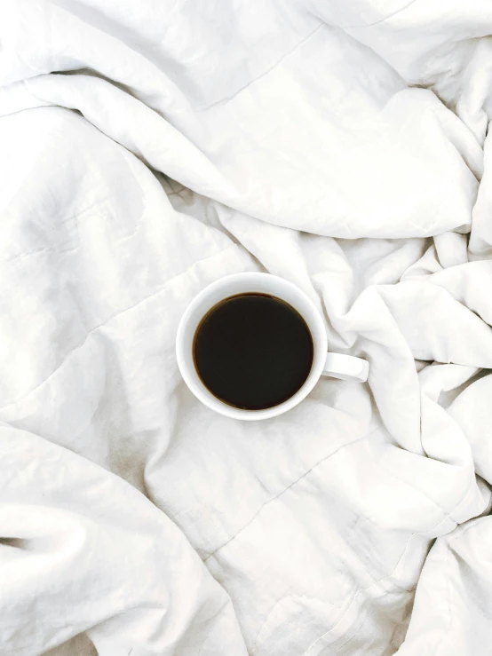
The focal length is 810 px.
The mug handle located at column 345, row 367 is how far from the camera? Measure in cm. 48.7 cm
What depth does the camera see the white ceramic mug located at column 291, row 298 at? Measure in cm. 51.2 cm
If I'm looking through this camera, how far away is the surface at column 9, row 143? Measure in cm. 50.4 cm
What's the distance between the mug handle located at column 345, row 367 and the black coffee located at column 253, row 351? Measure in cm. 7.0 cm
